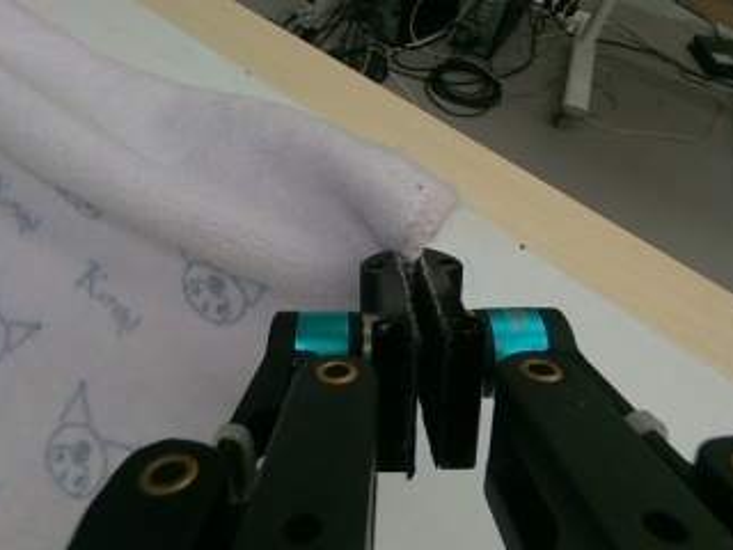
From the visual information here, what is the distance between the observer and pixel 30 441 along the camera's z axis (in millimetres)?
173

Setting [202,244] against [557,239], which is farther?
[557,239]

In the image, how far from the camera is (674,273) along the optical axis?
11.32 inches

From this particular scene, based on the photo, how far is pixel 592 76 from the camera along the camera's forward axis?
1428mm

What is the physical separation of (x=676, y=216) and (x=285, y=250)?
4.340 feet

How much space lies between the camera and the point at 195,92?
0.694ft

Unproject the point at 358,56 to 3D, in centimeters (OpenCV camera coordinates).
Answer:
(-2.4, -62.6, 141.9)

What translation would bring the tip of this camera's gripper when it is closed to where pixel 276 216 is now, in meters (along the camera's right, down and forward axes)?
(-0.040, -0.028, 0.074)

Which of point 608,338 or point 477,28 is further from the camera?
point 477,28

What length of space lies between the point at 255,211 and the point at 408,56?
1447 mm

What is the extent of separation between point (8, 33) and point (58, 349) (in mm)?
158

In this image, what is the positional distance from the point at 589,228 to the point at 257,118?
0.680ft

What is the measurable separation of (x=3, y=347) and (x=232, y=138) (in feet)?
0.40

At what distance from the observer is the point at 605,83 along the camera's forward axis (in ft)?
5.04

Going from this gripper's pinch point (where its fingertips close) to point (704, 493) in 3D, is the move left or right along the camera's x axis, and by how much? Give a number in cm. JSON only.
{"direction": "right", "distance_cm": 3.2}

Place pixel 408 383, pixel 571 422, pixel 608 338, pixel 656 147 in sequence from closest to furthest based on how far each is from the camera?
pixel 571 422 < pixel 408 383 < pixel 608 338 < pixel 656 147

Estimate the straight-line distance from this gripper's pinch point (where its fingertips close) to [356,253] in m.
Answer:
0.06

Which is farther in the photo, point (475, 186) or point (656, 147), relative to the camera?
point (656, 147)

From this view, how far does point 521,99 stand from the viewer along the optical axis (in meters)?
1.44

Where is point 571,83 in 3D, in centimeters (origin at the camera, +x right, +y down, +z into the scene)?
(57.1, -53.4, 139.5)

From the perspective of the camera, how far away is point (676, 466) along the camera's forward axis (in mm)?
62

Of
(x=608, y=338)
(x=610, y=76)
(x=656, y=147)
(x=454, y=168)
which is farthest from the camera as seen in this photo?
(x=610, y=76)

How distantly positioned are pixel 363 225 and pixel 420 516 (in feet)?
0.35

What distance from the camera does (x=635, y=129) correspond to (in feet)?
4.67

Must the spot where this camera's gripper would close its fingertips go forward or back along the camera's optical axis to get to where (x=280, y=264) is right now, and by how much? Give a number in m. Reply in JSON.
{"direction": "forward", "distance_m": 0.071}

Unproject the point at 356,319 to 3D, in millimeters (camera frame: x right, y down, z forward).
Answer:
(-2, 8, 89)

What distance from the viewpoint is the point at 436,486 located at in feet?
0.61
